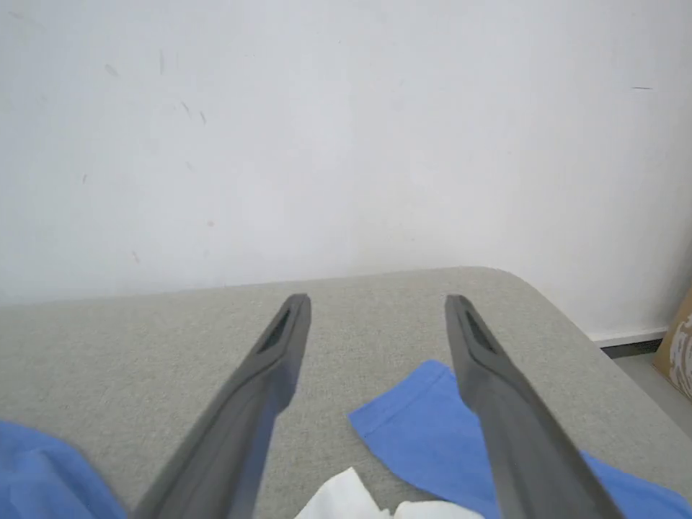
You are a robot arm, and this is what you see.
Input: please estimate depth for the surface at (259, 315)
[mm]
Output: 402 mm
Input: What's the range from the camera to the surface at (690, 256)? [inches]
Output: 26.0 in
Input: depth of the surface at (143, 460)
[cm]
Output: 24.9 cm
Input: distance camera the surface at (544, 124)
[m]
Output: 0.519 m
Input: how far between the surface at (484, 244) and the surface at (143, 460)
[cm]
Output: 55.5 cm
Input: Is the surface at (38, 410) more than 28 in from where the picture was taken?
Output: no
